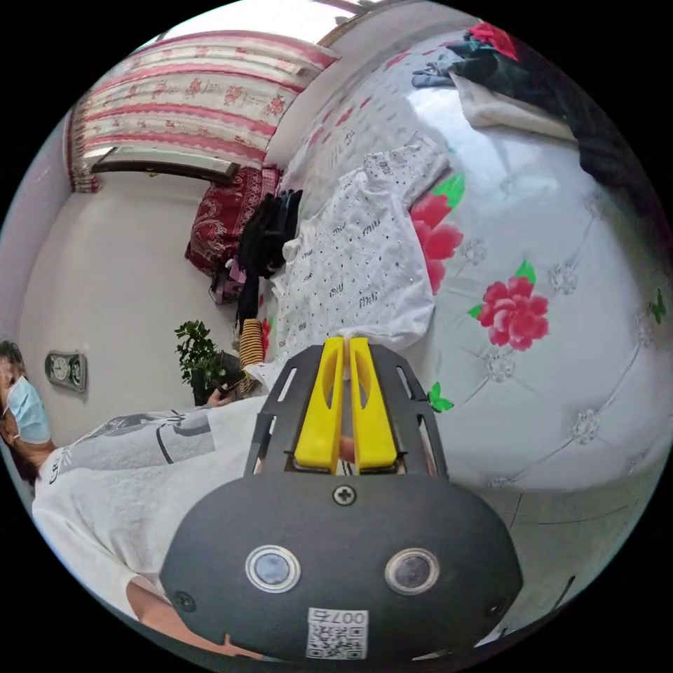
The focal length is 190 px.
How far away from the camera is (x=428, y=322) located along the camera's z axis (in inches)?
10.48

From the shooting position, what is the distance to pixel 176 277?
136.8cm

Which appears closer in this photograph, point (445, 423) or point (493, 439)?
point (493, 439)

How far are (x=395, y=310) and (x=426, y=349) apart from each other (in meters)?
0.086

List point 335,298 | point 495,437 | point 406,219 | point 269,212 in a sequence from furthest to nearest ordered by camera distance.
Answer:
point 269,212 > point 335,298 > point 406,219 > point 495,437

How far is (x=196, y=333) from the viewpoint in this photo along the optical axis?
1038mm

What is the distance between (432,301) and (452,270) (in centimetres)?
5.4

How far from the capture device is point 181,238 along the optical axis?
1415 millimetres

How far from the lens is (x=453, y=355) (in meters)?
0.232

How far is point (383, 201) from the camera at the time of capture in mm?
363

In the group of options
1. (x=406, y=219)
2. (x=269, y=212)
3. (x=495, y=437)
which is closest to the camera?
(x=495, y=437)

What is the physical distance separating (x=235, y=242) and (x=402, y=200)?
1367mm

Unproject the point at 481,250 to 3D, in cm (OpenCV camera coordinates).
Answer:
(19.3, -12.3, 20.3)

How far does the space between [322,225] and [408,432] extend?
660 mm

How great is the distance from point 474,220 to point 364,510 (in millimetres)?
335

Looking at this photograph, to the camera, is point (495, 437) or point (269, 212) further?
point (269, 212)

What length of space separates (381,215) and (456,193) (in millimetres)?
172

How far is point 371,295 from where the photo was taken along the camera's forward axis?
0.368 meters

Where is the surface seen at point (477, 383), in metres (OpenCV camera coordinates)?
(0.170, 0.049, 0.199)

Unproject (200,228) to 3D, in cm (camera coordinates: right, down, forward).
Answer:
(-105.3, -88.0, 114.0)

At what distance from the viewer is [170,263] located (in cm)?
133.9

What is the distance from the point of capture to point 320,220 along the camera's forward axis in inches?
23.38

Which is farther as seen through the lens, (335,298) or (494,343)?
(335,298)
